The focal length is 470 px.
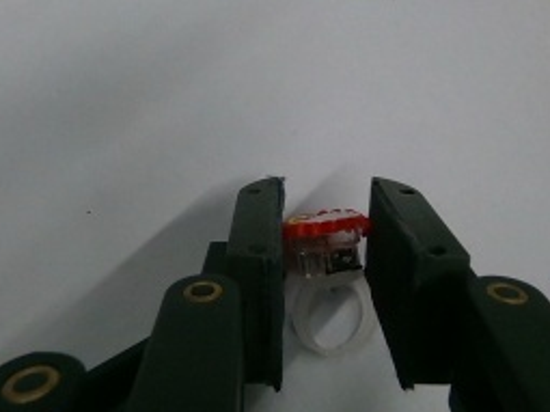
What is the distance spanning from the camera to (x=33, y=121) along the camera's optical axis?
117 millimetres

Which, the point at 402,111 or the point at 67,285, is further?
the point at 402,111

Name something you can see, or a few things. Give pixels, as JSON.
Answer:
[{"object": "red-topped ring", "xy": [324, 253]}, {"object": "small ring", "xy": [324, 285]}]

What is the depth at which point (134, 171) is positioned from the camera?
11.9 cm

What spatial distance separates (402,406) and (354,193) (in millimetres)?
56

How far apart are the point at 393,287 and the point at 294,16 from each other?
0.308ft

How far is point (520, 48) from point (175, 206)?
0.129 metres

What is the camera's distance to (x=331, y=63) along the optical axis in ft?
0.458

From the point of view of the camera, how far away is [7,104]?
0.383ft

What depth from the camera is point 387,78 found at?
0.143m

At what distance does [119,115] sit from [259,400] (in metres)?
0.079

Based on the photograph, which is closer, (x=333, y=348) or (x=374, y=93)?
(x=333, y=348)

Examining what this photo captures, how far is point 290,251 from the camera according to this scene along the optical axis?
0.096 meters

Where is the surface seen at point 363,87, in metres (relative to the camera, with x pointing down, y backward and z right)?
(-0.036, -0.140, 0.027)

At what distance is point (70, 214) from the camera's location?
0.113 m

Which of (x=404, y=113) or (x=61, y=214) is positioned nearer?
(x=61, y=214)

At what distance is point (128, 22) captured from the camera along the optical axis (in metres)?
0.129

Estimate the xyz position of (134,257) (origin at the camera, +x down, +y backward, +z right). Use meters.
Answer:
(0.012, -0.114, -0.034)
